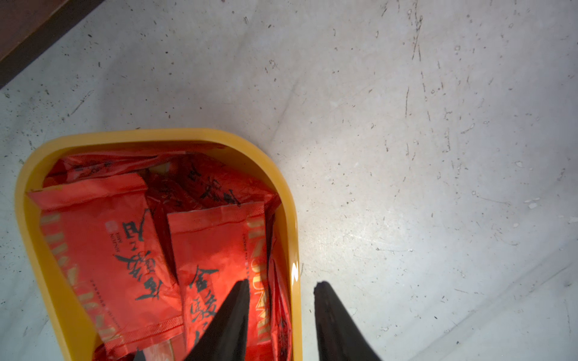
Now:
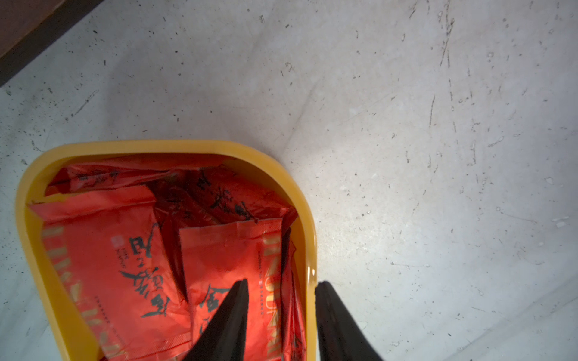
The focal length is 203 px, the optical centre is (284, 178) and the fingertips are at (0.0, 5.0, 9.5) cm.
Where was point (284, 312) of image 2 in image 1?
[271, 294]
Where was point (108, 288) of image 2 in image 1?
[103, 272]
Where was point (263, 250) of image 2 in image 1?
[247, 233]
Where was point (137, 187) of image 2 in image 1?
[130, 175]
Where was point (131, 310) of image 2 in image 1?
[125, 293]
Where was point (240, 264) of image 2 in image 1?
[226, 246]
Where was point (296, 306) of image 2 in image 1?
[281, 285]
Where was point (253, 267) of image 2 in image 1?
[238, 249]
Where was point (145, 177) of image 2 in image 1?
[137, 163]
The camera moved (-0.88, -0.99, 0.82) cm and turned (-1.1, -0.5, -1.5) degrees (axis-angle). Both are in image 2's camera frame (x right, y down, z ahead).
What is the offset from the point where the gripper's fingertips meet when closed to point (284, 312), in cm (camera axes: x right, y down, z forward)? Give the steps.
Match in image 1: (271, 294)
Lens distortion: small
Without the rotation = (271, 294) rotated by (1.1, 0.5, 1.5) degrees = (270, 288)
Shift in y = 288 - 312 = -24 px
Pixels from centre = 288 - 178 = 110 px
Depth = (focal length · move down - pixels from centre · move ahead) / shift = (203 · (-0.99) - 110 · 0.82) / (-24) = (-200.97 - 90.2) / (-24) = -291.17 / (-24) = 12.1 cm
Right of the camera ≈ 0.0 cm
Down from the camera ≈ 7.5 cm
From the fingertips = (right, down, depth) - fingertips = (0.0, 7.5, 12.1) - (0.0, 5.0, 9.5) = (0.0, 2.5, 2.6) cm
Between the fingers? no
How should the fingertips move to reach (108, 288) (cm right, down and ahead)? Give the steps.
Match in image 1: (103, 272)
Lens distortion: small
Without the rotation = (103, 272) rotated by (1.1, 0.5, 1.5) degrees = (105, 262)
Shift in y = 262 - 288 = -26 px
Pixels from centre = 262 - 178 = 84 px
Depth = (focal length · move down - pixels from centre · move ahead) / shift = (203 · (-0.99) - 84 · 0.82) / (-26) = (-200.97 - 68.88) / (-26) = -269.85 / (-26) = 10.4 cm
Right of the camera ≈ -9.0 cm
Down from the camera ≈ 5.3 cm
From the fingertips = (right, down, depth) - fingertips = (-9.0, 5.3, 10.4) - (0.0, 5.0, 9.5) = (-9.0, 0.3, 0.9) cm
Between the fingers? no
